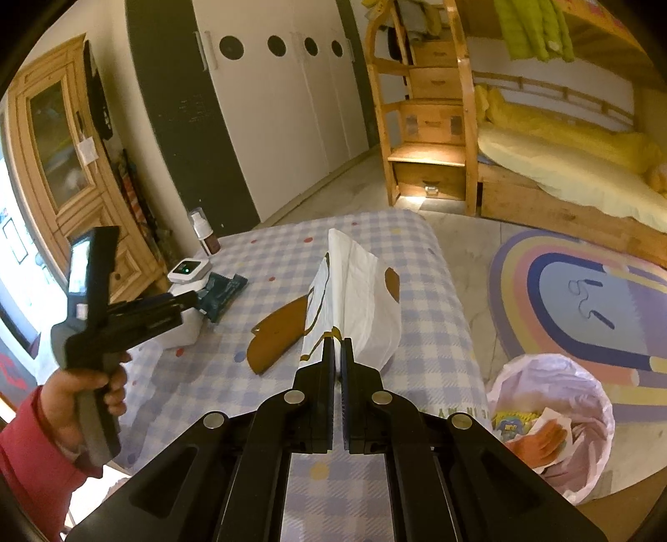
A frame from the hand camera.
<question>Camera-to-point at column 252, row 180 range?</question>
<answer>In camera coordinates, the point at column 252, row 180 has a depth of 1265 millimetres.</answer>
<question>What's the depth of the point at column 164, row 174 in this frame?</question>
<answer>The distance from the camera to the point at column 164, row 174 is 886 millimetres.</answer>
<question>In terms of distance from the camera, does the point at column 217, row 227 exceed the point at column 191, row 185?</question>
<answer>Yes</answer>
<question>Could you estimate how far the point at column 299, row 400 is from the camera?</question>
<answer>The distance from the camera to the point at column 299, row 400 comes out to 76 millimetres.</answer>
<question>Identify the one closer to the camera: the point at column 391, row 348 or the point at column 432, row 200.</question>
<answer>Between the point at column 391, row 348 and the point at column 432, row 200, the lens is nearest to the point at column 391, row 348.</answer>
<question>Measure how far the point at column 217, row 227 and the point at column 299, row 400 are from each other.</question>
<answer>The direct distance between the point at column 217, row 227 and the point at column 299, row 400 works out to 1268 millimetres.</answer>
